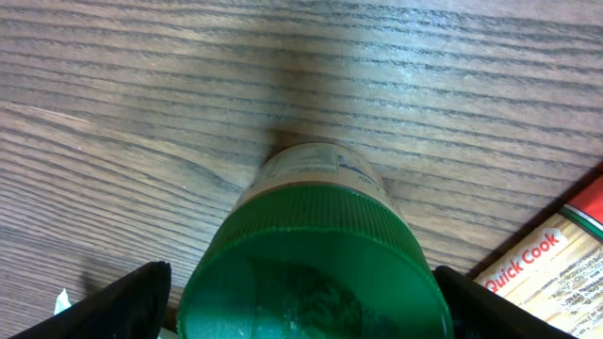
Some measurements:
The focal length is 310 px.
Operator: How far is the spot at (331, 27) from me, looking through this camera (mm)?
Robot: It's about 130 millimeters away.
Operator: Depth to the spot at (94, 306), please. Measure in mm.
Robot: Its depth is about 65 millimeters.
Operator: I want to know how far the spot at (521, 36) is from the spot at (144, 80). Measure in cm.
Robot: Somewhere around 16.6 centimeters.
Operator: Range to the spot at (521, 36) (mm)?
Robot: The depth is 125 millimeters.
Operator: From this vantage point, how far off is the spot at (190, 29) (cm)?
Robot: I'd estimate 13.4 centimeters.
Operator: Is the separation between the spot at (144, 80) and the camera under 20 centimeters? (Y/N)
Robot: Y
